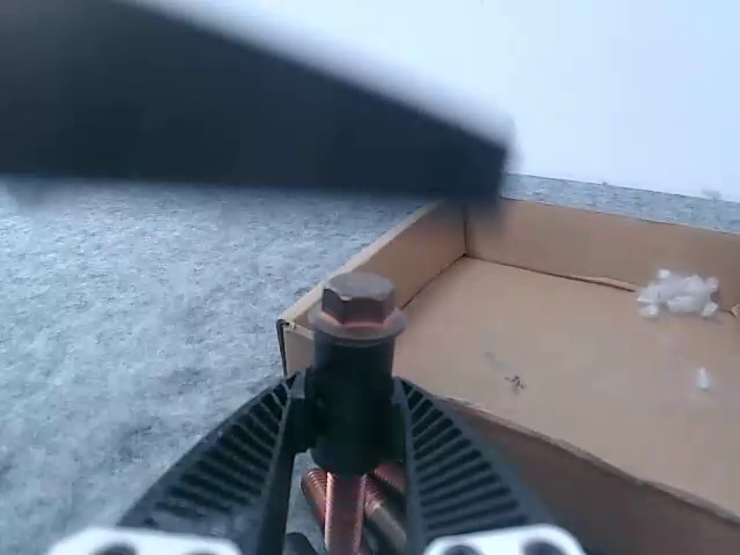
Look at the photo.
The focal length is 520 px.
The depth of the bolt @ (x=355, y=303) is 10.2 cm.
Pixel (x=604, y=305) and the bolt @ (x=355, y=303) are 18.7 cm apart.
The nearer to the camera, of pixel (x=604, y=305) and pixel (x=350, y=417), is pixel (x=350, y=417).
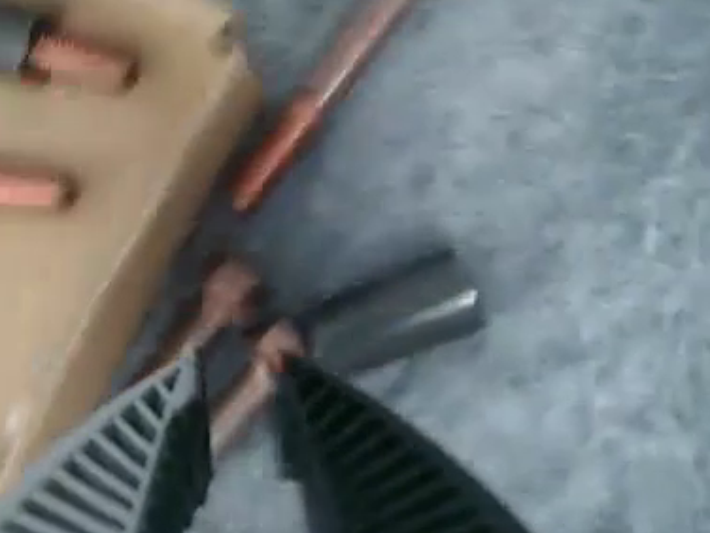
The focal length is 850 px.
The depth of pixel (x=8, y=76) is 19.5 cm.
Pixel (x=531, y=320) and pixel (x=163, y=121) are 9.4 cm apart.
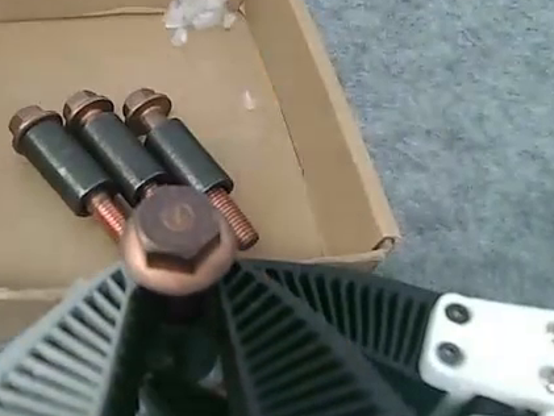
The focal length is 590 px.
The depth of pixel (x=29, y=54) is 24.8 cm.
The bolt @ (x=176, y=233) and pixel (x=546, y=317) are 7.8 cm apart.
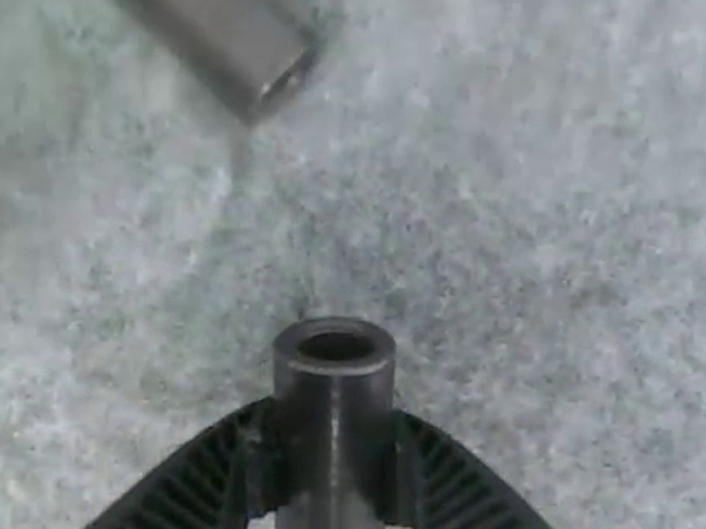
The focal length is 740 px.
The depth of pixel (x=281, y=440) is 11.2 cm.
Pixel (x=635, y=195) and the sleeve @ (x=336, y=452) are 6.9 cm apart.
